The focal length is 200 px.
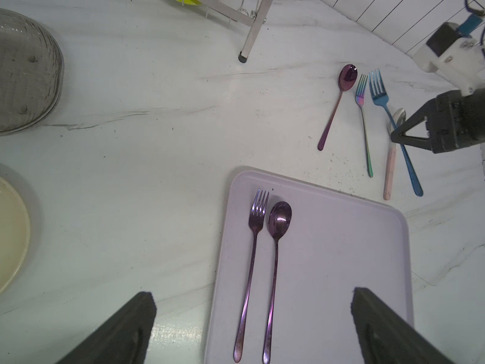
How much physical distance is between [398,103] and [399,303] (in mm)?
428

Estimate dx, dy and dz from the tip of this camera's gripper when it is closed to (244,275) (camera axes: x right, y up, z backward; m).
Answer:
(0.004, -0.075, -0.197)

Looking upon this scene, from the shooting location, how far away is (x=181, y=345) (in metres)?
0.250

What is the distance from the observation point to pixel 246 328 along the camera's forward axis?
0.281 m

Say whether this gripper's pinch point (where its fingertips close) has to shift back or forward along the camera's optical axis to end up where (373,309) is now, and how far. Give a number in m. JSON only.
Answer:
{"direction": "back", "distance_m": 0.022}

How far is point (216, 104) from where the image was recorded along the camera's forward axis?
0.326 m

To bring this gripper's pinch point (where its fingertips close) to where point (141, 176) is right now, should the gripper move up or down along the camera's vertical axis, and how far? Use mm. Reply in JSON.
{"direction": "up", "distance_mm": 57}

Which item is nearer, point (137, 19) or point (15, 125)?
point (15, 125)

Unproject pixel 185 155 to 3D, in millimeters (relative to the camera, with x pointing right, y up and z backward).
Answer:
(-82, 36, -294)

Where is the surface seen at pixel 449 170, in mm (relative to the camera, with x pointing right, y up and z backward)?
(540, 29, -536)

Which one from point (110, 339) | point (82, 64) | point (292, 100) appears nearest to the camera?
point (110, 339)

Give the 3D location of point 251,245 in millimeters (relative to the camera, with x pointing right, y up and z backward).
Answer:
(13, -89, -304)

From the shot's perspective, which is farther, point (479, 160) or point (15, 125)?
point (479, 160)

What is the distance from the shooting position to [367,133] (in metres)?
0.446

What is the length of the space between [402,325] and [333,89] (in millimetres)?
450

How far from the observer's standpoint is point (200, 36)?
33.6cm

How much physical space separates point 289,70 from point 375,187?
0.925ft

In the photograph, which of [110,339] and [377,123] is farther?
[377,123]

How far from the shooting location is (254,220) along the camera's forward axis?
30.7 cm

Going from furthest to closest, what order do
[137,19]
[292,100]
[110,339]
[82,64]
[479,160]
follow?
[479,160] > [292,100] > [137,19] > [82,64] > [110,339]

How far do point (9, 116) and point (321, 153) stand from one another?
0.443 meters

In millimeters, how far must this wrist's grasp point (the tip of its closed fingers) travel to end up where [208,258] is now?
196

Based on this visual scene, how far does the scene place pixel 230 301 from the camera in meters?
0.279

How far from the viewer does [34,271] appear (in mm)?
213

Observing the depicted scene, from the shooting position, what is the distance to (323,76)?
0.427m

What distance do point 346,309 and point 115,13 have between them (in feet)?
1.844

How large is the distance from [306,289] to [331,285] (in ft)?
0.167
